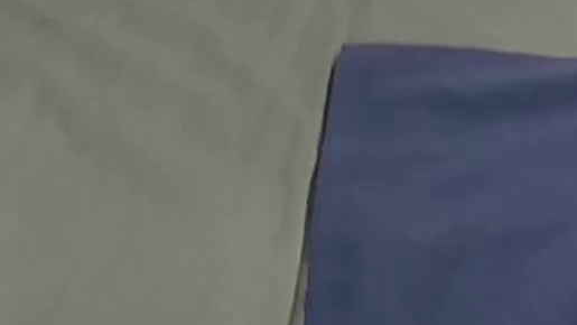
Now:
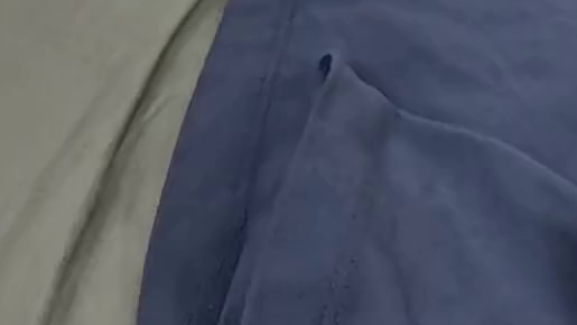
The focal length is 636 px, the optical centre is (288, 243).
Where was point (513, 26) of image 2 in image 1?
[507, 301]
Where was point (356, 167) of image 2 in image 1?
out of view
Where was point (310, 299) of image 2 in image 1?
out of view
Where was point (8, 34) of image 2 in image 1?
out of view
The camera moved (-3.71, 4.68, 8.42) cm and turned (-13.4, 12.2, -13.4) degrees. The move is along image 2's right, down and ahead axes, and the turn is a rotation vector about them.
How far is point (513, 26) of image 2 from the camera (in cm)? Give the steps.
Match in image 1: (507, 301)
Lens distortion: too large to triangulate
Estimated depth ≈ 18.9 cm
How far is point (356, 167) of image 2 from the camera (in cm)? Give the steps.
Match in image 1: out of view, so can't triangulate
Estimated depth ≈ 15.4 cm
